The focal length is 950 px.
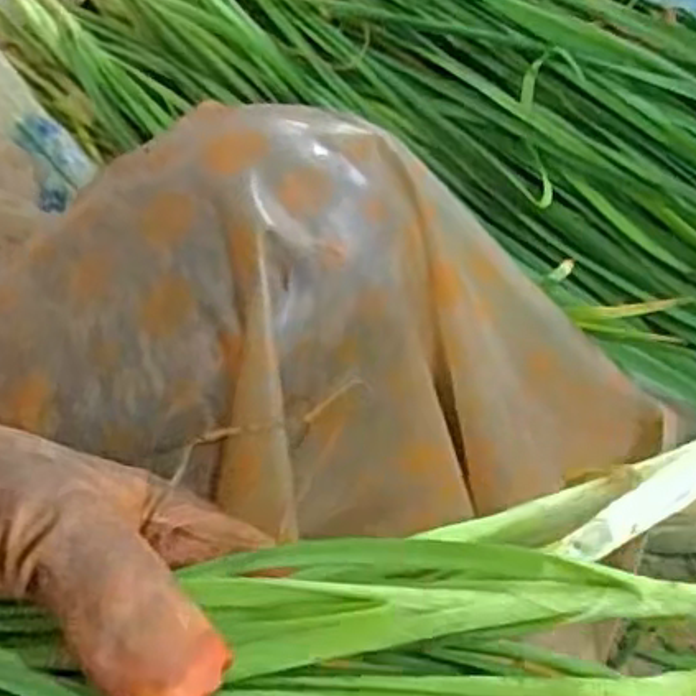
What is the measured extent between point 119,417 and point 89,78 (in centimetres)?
33.4

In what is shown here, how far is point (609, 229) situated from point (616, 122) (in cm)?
5.8

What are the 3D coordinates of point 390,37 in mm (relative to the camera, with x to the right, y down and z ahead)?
(23, -168, 498)

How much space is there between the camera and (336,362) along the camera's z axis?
285 millimetres

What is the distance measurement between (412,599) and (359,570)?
0.045 feet

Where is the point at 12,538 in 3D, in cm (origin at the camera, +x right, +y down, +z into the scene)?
(-7.0, 4.0, 22.0)

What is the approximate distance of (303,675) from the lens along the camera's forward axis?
0.208 m

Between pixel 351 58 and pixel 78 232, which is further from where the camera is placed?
pixel 351 58

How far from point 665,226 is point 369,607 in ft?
0.982

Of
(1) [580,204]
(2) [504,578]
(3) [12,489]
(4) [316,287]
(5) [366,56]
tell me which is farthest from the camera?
(5) [366,56]

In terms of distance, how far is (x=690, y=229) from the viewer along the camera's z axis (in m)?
0.438

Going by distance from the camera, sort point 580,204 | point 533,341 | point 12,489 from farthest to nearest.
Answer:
point 580,204 → point 533,341 → point 12,489

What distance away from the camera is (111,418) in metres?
0.278

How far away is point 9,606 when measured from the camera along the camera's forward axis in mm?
236

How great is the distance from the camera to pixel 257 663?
211 mm

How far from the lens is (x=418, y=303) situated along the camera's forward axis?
0.304 m

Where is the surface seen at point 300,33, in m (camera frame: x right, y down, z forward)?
(-0.027, -0.176, 0.521)

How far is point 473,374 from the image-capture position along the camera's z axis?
0.347m

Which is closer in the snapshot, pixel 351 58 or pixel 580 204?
pixel 580 204

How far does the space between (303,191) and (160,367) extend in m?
0.064

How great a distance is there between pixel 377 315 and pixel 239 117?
75 millimetres

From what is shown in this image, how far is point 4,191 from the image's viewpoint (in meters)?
0.553

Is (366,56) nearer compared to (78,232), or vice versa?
(78,232)
